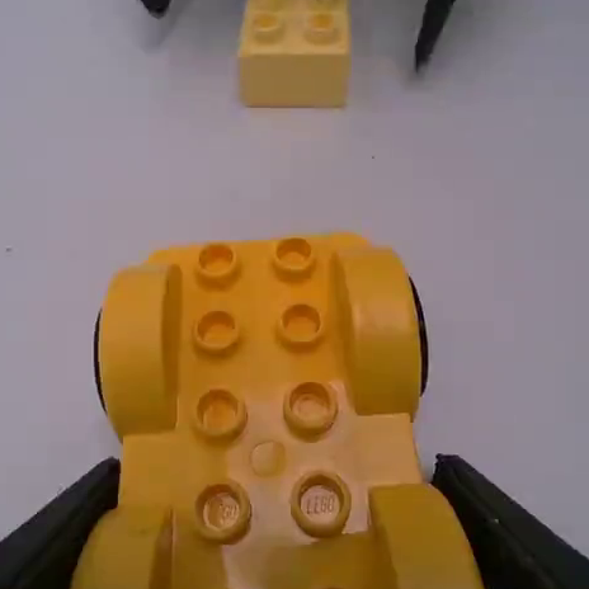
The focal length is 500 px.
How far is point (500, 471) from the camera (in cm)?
10.3
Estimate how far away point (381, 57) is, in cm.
16.8
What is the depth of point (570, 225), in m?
0.132
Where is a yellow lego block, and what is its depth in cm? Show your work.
Pixel: (293, 37)
Edge pixels: (239, 51), (349, 51)
Size in the image = 349 - 239 = 110 px
Actual size ≈ 3.2 cm
Distance = focal length * actual size / size in the image = 500 * 3.2 / 110 = 14.5 cm
